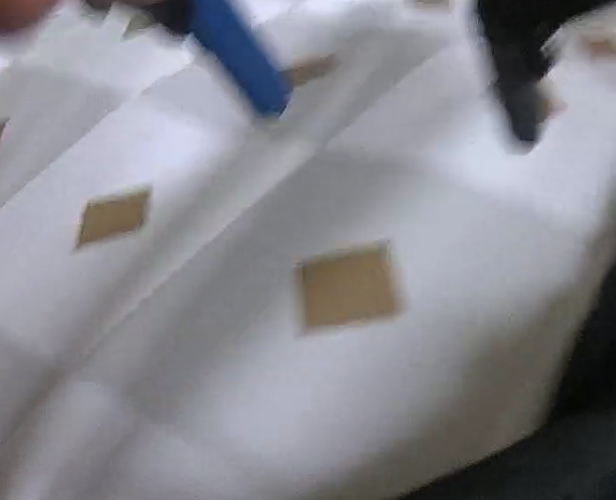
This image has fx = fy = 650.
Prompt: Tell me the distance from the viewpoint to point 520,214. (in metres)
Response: Approximately 0.308m.

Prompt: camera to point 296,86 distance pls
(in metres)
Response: The depth is 0.466m.

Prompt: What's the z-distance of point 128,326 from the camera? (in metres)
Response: I'd say 0.294m.

